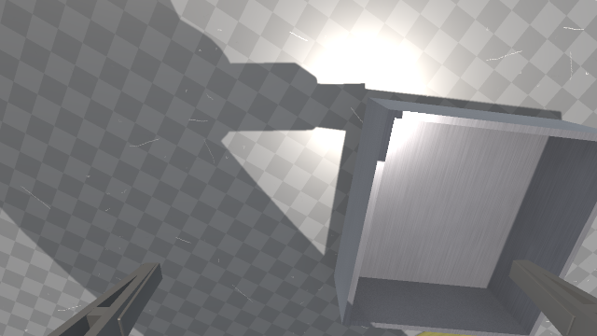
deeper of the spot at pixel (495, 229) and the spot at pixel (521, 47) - The spot at pixel (495, 229).
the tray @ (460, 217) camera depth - 0.226 metres.
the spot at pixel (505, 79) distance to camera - 0.195 metres.
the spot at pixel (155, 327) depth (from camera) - 0.267 metres.
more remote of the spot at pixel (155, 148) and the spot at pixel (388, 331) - The spot at pixel (388, 331).
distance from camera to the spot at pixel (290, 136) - 0.207 metres.
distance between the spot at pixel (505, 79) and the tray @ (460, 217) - 0.099 metres.
